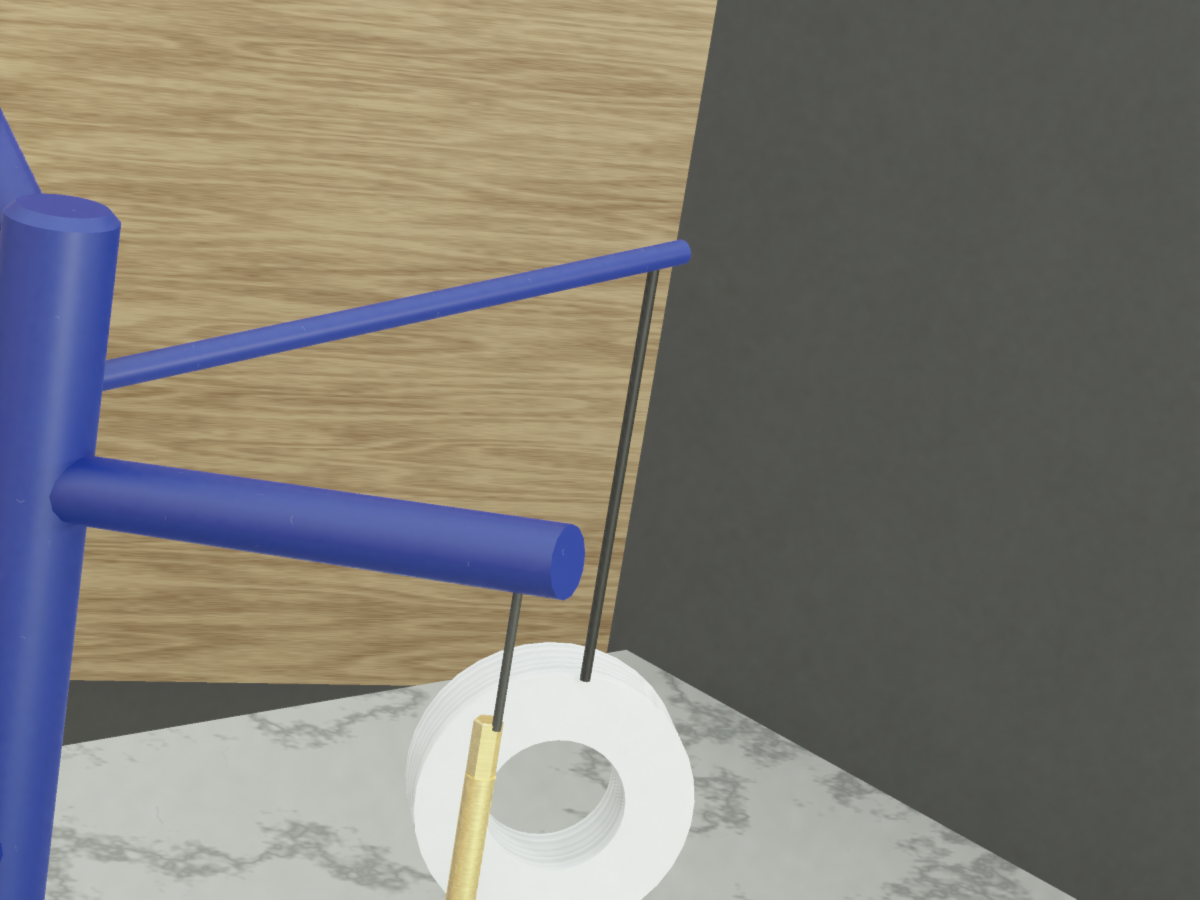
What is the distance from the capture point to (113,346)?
107.71 inches

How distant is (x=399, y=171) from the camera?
2772 mm

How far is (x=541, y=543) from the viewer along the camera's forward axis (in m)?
0.48

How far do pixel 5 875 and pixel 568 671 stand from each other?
0.16m

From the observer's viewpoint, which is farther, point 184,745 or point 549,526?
point 184,745

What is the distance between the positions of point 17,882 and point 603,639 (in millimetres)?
2468

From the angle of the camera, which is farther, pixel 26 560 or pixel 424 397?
pixel 424 397

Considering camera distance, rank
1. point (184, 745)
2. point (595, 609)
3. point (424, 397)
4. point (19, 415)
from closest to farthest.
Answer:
1. point (19, 415)
2. point (595, 609)
3. point (184, 745)
4. point (424, 397)

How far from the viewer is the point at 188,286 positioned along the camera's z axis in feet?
8.99

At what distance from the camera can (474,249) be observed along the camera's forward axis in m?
2.82

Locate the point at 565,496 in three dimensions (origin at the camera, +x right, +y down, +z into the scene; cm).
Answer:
(-3.4, 4.6, 294.0)

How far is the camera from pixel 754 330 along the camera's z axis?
125.9 centimetres

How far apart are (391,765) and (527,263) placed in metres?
1.70

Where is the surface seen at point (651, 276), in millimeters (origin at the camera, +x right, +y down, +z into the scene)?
(11, -37, 631)

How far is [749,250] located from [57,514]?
0.76 metres

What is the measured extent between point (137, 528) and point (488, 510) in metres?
2.40

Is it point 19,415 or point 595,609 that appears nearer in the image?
point 19,415

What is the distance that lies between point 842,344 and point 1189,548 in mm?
188

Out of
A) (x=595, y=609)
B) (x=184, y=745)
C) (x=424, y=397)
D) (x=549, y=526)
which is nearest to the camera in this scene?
(x=549, y=526)

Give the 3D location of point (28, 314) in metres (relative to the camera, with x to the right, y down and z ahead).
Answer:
(-0.098, -0.023, 0.511)

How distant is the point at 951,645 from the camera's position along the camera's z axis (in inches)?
46.88

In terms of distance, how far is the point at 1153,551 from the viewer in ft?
3.65

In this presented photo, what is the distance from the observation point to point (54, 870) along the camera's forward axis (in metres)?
1.04
